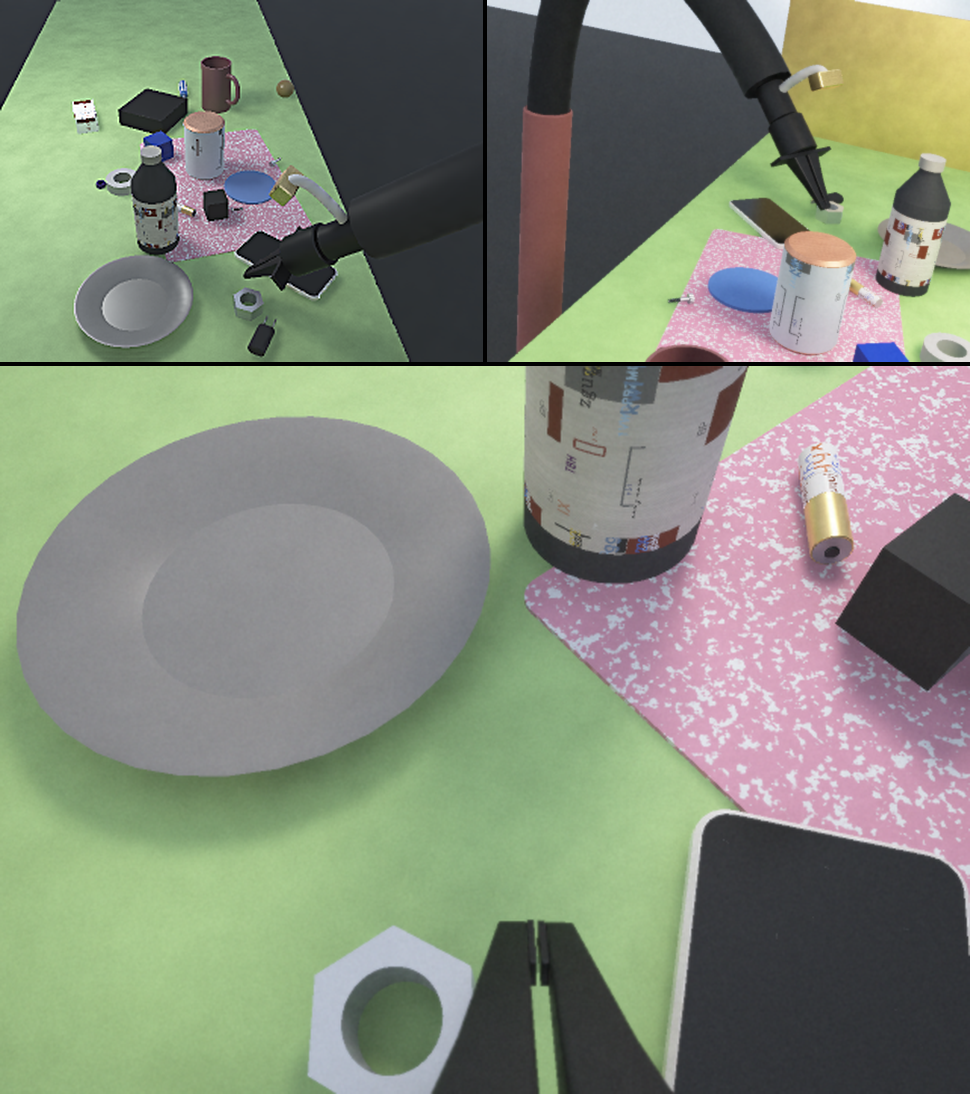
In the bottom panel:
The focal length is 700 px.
The estimated depth of the block at (918, 597) from the camera is 0.21 m.
In this image, the depth of the battery at (824, 504) is roughly 0.25 m.
Pixel (179, 627) is at a depth of 0.25 m.
The estimated depth of pixel (3, 984) from the camera is 0.19 m.
The depth of the plate at (254, 595) is 0.25 m.
Pixel (164, 474) sits 0.27 m from the camera.
In camera coordinates, the nut at (352, 997) has a depth of 0.17 m.
